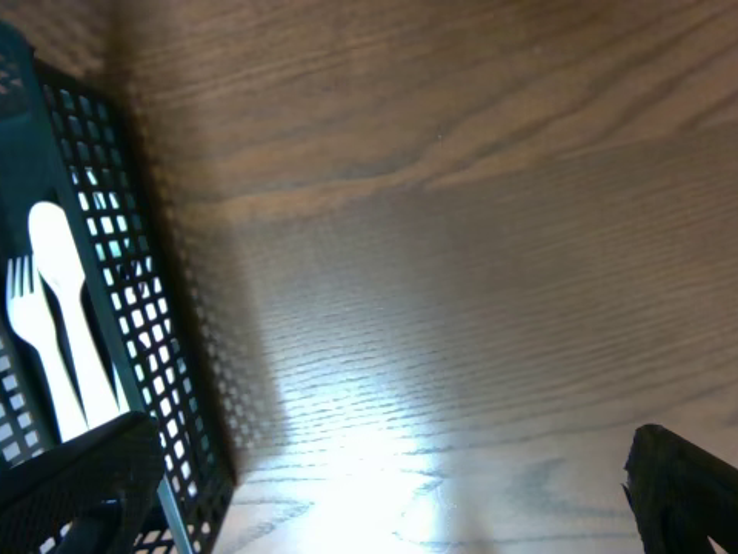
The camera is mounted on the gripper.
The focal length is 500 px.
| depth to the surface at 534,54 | 268 mm |
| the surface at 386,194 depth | 289 mm |
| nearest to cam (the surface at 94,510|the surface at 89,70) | the surface at 94,510 |
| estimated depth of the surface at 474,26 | 268 mm |
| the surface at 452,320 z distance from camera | 298 mm |
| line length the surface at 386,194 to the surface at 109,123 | 157 mm |
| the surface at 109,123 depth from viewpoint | 279 mm |
